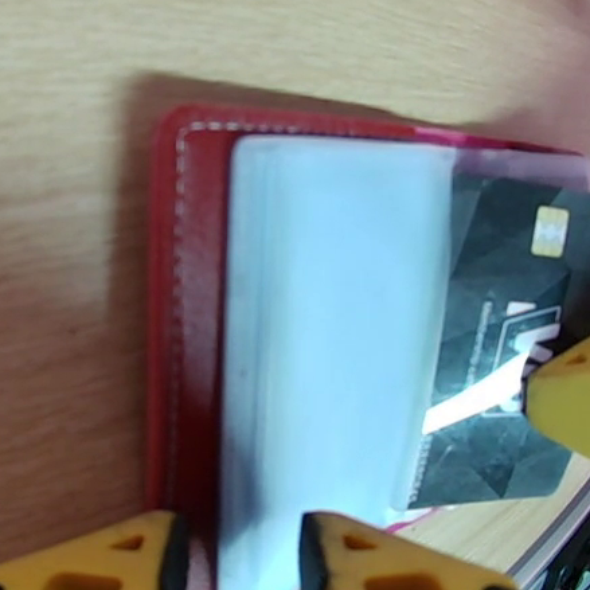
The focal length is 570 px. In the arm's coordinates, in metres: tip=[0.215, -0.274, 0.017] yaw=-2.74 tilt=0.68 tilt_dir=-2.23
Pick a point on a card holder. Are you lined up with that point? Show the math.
Card holder: at (180, 305)
Spot straight below the gripper: (230, 521)
Gap right in the image ≈ -0.008 m
Gap up in the image ≈ 0.042 m
Image right, in the arm's axes = (cos(yaw), sin(yaw)) = (cos(-2.74), sin(-2.74)) = (-0.920, -0.391)
Image up, in the arm's axes = (-sin(yaw), cos(yaw)) = (0.391, -0.920)
Move = gap right × image right + gap up × image up = -0.008 × (-0.920, -0.391) + 0.042 × (0.391, -0.920) = (0.024, -0.036) m
New position = tip + move = (0.215, -0.274) + (0.024, -0.036) = (0.239, -0.310) m
Length of the move = √(0.024² + (-0.036)²) = 0.043 m
Lined up (within 0.02 m)? 0.043 ≥ 0.02, so no
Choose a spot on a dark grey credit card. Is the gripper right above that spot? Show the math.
Dark grey credit card: at (523, 305)
Spot straight below the gripper: (230, 521)
Gap right in the image ≈ 0.073 m
Gap up in the image ≈ 0.032 m
Image right, in the arm's axes = (cos(yaw), sin(yaw)) = (cos(-2.74), sin(-2.74)) = (-0.920, -0.391)
Image up, in the arm's axes = (-sin(yaw), cos(yaw)) = (0.391, -0.920)
Move = gap right × image right + gap up × image up = 0.073 × (-0.920, -0.391) + 0.032 × (0.391, -0.920) = (-0.055, -0.058) m
New position = tip + move = (0.215, -0.274) + (-0.055, -0.058) = (0.160, -0.332) m
Length of the move = √((-0.055)² + (-0.058)²) = 0.080 m
Lined up (within 0.02 m)? 0.080 ≥ 0.02, so no
